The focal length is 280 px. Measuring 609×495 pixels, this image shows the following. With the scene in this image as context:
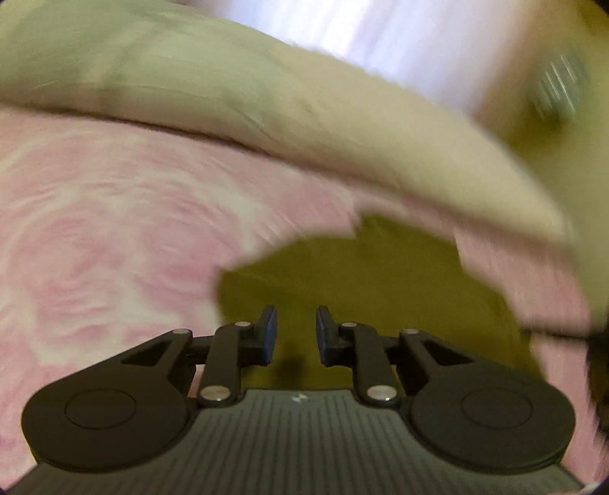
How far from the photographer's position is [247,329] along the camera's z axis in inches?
4.14

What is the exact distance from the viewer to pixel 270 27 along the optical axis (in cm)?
116.1

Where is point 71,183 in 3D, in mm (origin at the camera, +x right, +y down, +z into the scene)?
(-228, -60, 213)

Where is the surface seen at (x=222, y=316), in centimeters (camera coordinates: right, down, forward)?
(-5.4, 5.2, 19.3)

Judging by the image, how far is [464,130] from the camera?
600mm

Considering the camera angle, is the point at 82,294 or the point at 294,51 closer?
the point at 82,294

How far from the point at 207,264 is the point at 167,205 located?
0.076 m

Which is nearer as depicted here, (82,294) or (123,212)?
(82,294)

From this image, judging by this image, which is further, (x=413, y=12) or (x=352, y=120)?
(x=413, y=12)

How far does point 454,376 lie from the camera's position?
6.3cm

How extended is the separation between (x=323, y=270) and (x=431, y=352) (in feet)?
0.552

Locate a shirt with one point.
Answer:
[365,281]

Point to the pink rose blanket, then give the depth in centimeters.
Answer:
[114, 235], 20.1 centimeters

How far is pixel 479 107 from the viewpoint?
4.735 ft

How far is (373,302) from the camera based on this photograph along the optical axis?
0.800 feet

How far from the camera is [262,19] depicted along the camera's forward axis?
112.2cm

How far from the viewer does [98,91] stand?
0.907 ft

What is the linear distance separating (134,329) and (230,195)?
6.62 inches

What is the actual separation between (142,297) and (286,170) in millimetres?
237
